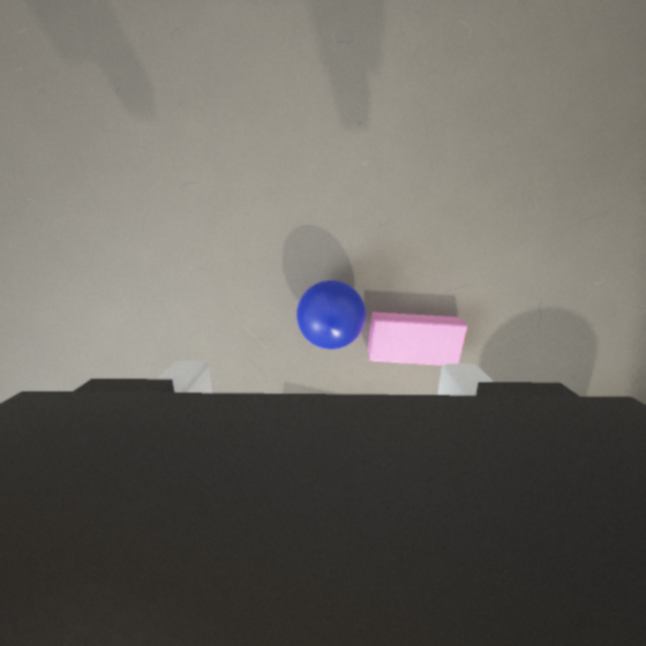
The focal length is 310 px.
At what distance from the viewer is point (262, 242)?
0.645 ft

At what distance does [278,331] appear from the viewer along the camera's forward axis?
0.715ft

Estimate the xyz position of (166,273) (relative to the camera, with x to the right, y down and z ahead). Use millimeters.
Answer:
(-106, -33, 207)

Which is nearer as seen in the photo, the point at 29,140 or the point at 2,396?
the point at 29,140

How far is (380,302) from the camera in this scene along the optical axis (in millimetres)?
207

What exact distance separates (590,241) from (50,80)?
328 millimetres

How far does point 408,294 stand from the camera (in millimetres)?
204

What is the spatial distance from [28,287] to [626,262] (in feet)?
1.31

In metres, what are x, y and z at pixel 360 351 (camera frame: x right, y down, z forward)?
(0.027, 0.020, 0.220)

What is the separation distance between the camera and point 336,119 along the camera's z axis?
170mm

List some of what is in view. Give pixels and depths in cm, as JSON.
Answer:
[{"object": "block", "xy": [415, 338], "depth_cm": 19.6}, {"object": "ball", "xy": [331, 314], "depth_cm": 16.7}]

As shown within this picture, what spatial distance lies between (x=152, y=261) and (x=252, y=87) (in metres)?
0.12

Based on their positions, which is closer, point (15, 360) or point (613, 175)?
point (613, 175)

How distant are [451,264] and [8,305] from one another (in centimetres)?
31.3

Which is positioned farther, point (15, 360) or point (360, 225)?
point (15, 360)

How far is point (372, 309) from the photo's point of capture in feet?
0.69

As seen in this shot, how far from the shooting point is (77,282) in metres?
0.21

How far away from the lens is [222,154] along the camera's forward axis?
0.18 meters
